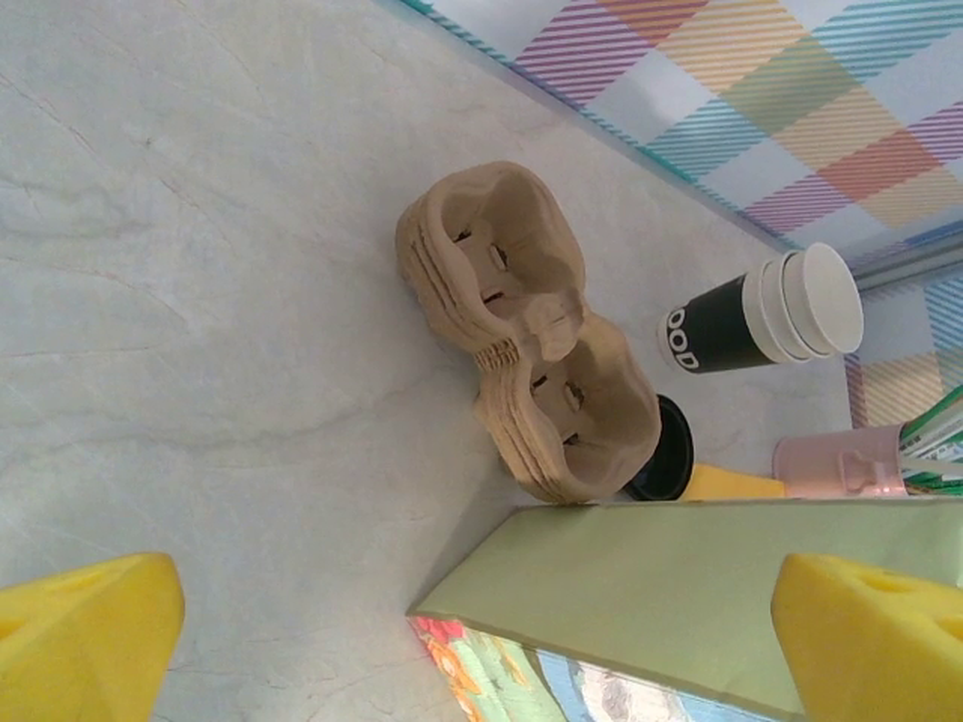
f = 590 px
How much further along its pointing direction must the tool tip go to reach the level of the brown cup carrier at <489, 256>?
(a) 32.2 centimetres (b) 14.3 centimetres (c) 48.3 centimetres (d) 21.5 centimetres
a
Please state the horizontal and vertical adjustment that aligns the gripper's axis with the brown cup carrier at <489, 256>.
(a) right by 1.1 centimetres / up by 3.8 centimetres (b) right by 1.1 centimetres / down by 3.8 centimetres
b
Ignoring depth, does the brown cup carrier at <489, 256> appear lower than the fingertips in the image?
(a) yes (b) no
b
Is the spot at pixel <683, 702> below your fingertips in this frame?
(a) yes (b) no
a
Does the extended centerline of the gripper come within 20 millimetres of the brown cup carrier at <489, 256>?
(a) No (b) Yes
a
